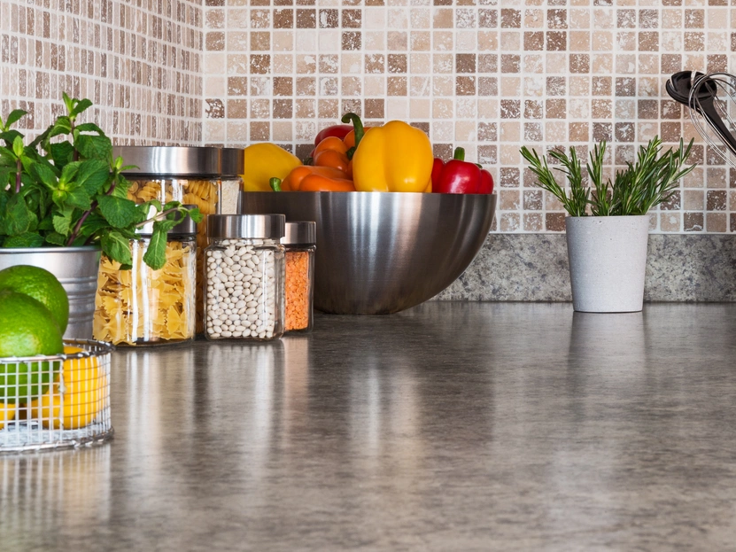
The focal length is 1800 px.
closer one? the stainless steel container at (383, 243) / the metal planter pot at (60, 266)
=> The metal planter pot is closer.
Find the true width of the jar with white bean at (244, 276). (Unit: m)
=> About 0.068 m.
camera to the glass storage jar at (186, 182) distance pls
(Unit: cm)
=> It's 160.9 cm away.
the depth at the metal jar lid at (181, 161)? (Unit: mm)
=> 1592 mm.
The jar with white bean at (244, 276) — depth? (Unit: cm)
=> Estimated at 159.0 cm.
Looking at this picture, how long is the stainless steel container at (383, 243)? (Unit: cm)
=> About 24.6 cm, I think.
